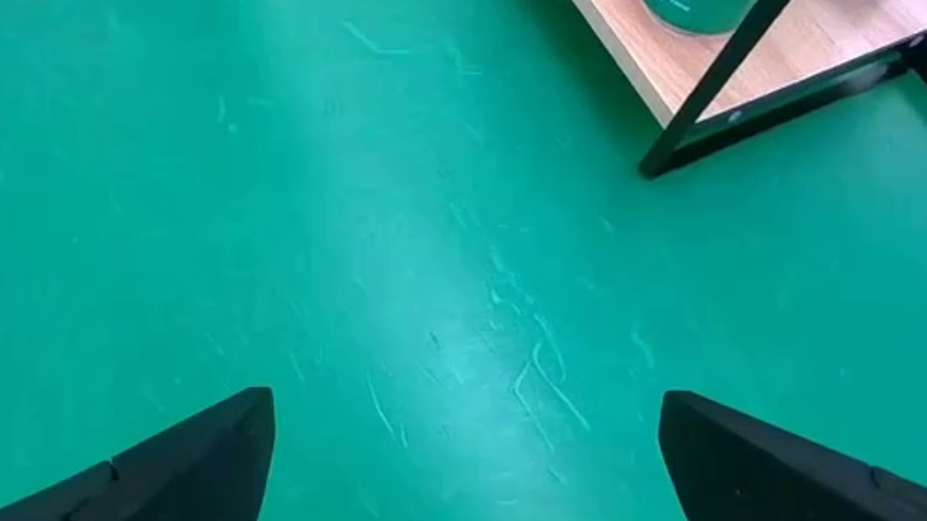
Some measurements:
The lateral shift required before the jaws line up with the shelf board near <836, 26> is 22.2 centimeters to the right.
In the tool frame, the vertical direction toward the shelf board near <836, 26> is up.
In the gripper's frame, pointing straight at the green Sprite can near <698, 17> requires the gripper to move up.
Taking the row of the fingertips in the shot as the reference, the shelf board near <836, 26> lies above it.
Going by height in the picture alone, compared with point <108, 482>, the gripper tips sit higher.
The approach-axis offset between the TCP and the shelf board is 26.8 centimeters.
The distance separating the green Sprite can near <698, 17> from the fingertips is 29.0 centimeters.
